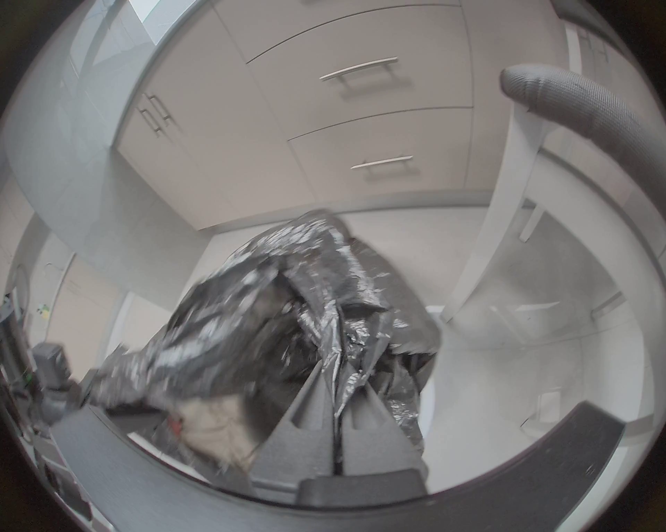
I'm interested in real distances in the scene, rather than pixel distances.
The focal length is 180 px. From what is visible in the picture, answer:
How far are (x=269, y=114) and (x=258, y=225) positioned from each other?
573 mm

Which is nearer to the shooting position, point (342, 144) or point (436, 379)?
point (436, 379)

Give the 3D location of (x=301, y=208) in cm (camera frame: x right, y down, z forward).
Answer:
(-12.5, -23.1, 68.7)

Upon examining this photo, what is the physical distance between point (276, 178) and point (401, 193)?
408mm

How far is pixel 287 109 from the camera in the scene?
1.095 ft

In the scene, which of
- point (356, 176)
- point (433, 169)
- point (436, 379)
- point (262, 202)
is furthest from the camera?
point (262, 202)

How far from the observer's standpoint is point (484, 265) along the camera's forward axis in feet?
0.610

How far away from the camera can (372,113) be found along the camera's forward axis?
31.9 centimetres

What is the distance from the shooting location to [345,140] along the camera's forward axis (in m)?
0.389

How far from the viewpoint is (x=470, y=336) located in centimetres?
33.4

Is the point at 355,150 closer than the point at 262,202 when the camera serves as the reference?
Yes

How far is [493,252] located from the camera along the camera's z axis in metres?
0.161

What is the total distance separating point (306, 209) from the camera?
2.261 ft

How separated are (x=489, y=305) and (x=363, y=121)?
1.737ft

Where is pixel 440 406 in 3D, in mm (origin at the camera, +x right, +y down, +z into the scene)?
(223, 293, 281)

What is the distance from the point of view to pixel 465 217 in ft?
1.625

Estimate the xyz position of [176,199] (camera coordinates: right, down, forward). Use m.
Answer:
(-0.769, -0.329, 0.669)

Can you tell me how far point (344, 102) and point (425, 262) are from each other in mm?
448

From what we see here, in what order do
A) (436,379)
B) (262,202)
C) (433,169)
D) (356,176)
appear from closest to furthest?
1. (436,379)
2. (433,169)
3. (356,176)
4. (262,202)

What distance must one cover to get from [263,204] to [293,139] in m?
0.301

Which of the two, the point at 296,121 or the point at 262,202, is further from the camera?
the point at 262,202

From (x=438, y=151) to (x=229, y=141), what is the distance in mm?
576

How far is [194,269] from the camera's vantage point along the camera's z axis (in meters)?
0.872
